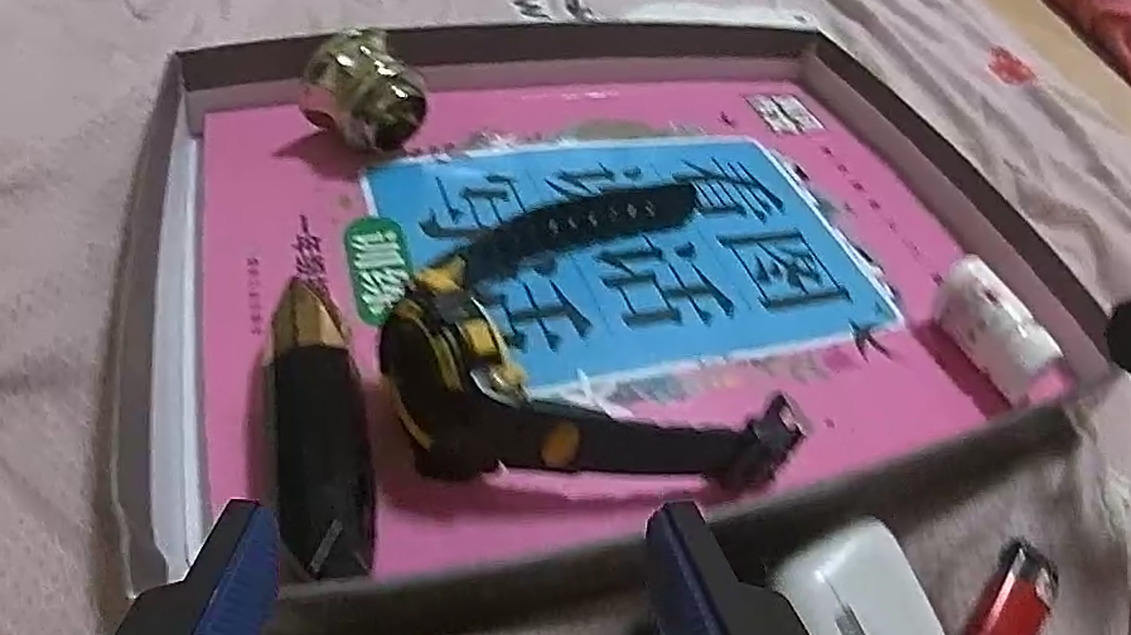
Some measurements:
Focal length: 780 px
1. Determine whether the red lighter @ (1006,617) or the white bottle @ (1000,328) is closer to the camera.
red lighter
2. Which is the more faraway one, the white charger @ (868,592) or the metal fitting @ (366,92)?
metal fitting
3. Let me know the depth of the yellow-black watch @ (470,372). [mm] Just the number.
166
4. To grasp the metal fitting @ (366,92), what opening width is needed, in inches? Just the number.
1.9
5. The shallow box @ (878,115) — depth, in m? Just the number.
0.314
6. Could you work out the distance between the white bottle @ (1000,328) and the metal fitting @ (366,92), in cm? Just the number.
22.9
